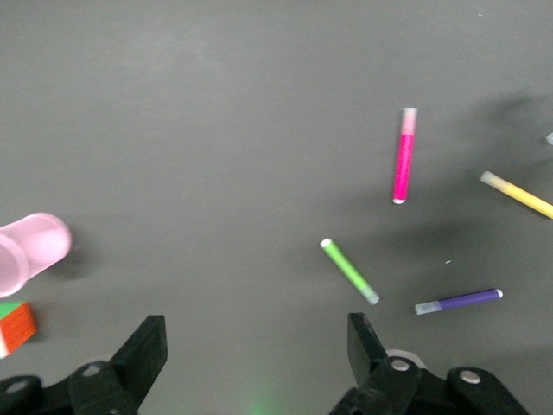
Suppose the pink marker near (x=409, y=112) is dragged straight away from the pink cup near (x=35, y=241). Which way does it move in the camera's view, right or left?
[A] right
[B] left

A

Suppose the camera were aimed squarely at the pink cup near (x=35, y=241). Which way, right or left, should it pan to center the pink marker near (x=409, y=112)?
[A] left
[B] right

B

